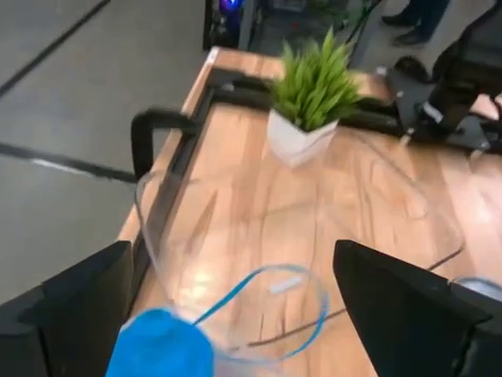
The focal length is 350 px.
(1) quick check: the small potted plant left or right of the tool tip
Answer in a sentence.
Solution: In this image, the small potted plant sits on the gripper's right.
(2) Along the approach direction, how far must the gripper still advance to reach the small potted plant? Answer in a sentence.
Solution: For the fingertips to be even with the small potted plant, the arm must advance 12.5 in.
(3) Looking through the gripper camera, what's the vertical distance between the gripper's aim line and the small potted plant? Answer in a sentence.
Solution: The TCP, moving up or down in the tool frame to center on the small potted plant, needs to go 1.1 in up.
